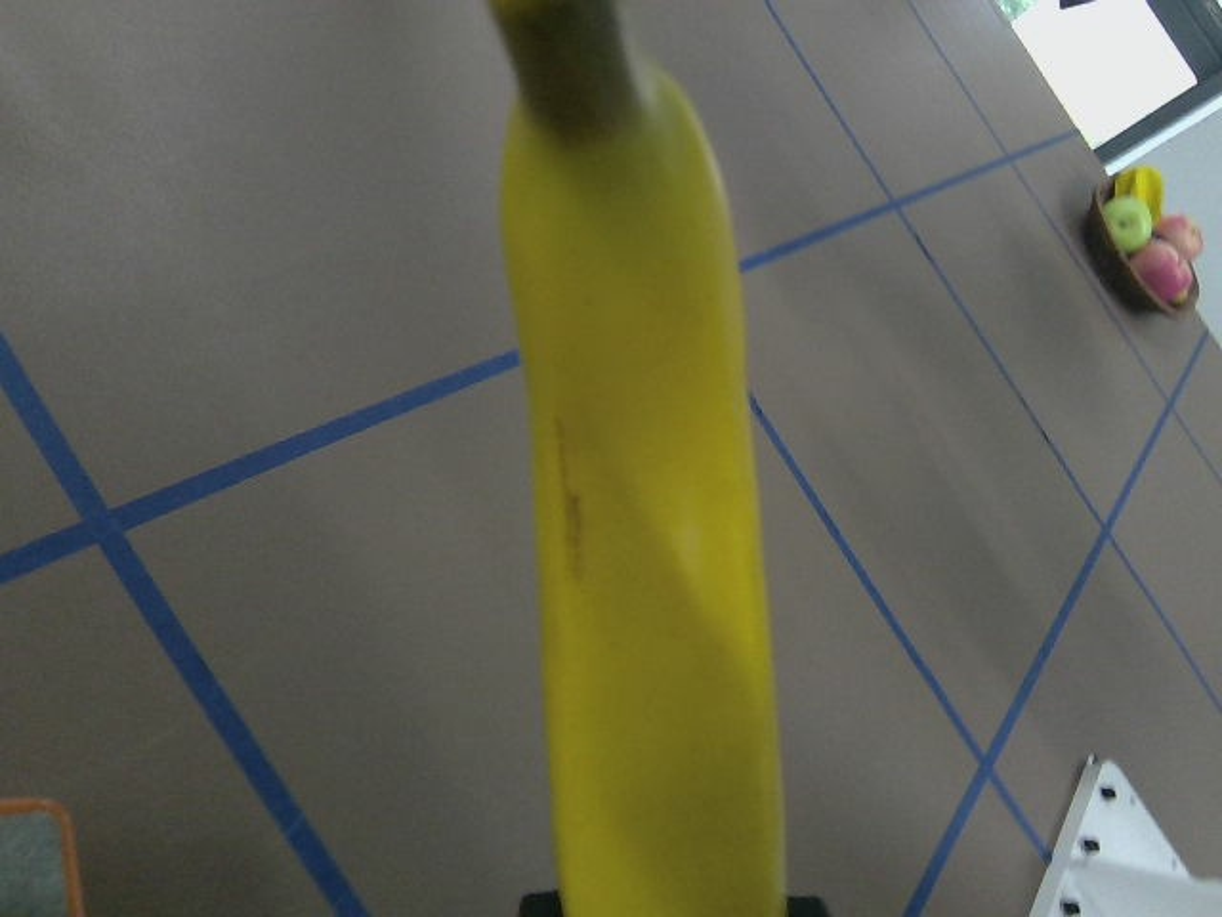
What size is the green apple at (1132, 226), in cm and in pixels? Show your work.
Real span ≈ 7.6 cm
Edge pixels: (1118, 197), (1142, 247)
Span in the image = √((1142 − 1118)² + (247 − 197)²) = 55 px
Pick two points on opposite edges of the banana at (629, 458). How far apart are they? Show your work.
Real span ≈ 3.1 cm
Edge pixels: (534, 467), (750, 448)
Span in the image = √((750 − 534)² + (467 − 448)²) = 217 px
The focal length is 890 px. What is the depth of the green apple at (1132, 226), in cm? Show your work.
Distance = focal length × real span ÷ span in the image = 890 × 7.6 ÷ 55 = 123.0 cm
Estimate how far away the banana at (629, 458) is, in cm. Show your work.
Distance = focal length × real span ÷ span in the image = 890 × 3.1 ÷ 217 = 12.7 cm
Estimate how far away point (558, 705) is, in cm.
12.7
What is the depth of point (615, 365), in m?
0.114
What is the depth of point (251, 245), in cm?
43.3
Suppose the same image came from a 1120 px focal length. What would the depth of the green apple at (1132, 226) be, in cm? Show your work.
Distance = focal length × real span ÷ span in the image = 1120 × 7.6 ÷ 55 = 154.8 cm
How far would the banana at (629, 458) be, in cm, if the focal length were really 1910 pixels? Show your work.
Distance = focal length × real span ÷ span in the image = 1910 × 3.1 ÷ 217 = 27.3 cm
